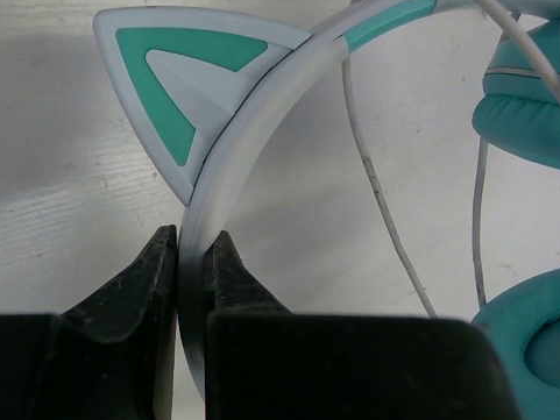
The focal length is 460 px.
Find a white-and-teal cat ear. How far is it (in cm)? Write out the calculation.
Position in the image: (183, 66)
Edge pixels: (100, 11), (236, 110)
Span in the image = sqrt((236 - 100)**2 + (110 - 11)**2) = 168 px
True span ~ 4.2 cm
Depth = focal length * true span / span in the image = 460 * 4.2 / 168 = 11.5 cm
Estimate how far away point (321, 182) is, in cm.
26.9
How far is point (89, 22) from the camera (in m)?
0.187
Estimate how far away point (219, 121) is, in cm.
11.7
